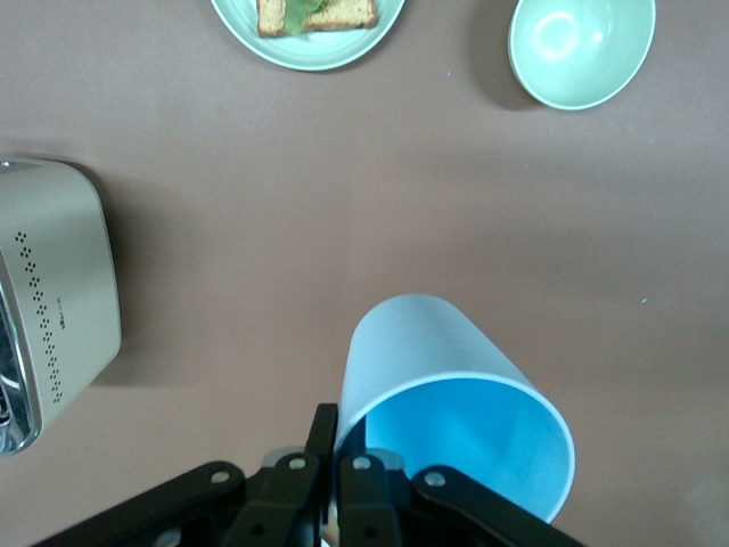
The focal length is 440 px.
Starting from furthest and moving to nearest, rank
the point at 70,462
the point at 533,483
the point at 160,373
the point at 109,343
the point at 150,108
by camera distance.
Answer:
the point at 70,462, the point at 160,373, the point at 109,343, the point at 150,108, the point at 533,483

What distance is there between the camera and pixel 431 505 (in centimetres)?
10.3

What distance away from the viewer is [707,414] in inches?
25.13

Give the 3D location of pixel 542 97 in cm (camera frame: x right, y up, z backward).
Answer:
(17.6, 18.2, -44.2)

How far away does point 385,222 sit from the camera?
518 millimetres

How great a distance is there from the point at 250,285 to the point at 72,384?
20.7 cm

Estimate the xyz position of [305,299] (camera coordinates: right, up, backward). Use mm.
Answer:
(-77, -26, -548)

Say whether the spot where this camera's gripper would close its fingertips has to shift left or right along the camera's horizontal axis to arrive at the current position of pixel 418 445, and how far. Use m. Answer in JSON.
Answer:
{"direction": "right", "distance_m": 0.032}

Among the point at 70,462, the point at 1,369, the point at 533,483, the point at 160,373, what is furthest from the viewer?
the point at 70,462

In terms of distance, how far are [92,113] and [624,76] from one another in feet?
1.787

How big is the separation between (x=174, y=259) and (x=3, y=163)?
7.10 inches

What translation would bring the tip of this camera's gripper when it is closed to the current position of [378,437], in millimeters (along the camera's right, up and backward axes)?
(15, -7, -27)

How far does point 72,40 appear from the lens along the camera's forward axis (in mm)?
438

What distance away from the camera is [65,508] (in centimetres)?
64.9

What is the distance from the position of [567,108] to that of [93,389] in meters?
0.662

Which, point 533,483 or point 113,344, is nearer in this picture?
point 533,483

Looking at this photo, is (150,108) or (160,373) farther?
(160,373)

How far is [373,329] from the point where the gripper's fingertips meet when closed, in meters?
0.045

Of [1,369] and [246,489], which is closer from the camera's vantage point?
[246,489]

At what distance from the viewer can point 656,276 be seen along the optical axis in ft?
1.827

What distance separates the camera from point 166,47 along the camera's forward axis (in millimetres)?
444

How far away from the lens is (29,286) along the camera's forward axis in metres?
0.369

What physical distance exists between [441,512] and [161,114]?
49.1 cm

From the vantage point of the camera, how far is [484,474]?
0.165 meters

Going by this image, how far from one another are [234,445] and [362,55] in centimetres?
52.8

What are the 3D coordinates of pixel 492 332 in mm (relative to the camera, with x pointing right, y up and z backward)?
(162, -70, -576)

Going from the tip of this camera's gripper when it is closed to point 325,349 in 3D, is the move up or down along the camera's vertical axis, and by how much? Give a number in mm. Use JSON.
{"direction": "down", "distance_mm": 30}
